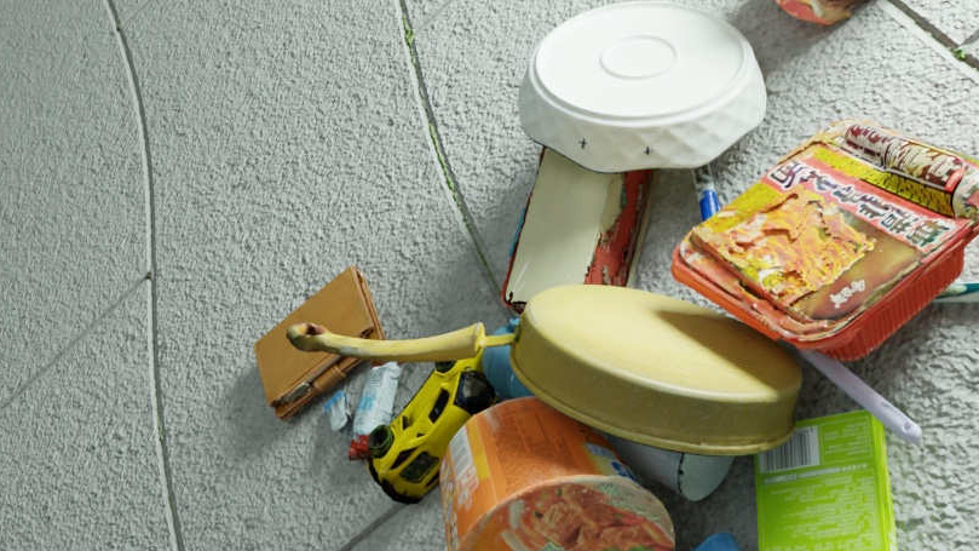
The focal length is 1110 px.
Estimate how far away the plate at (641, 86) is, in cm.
90.4
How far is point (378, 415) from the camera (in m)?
0.970
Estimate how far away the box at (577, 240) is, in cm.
91.1
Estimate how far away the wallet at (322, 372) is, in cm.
105.5
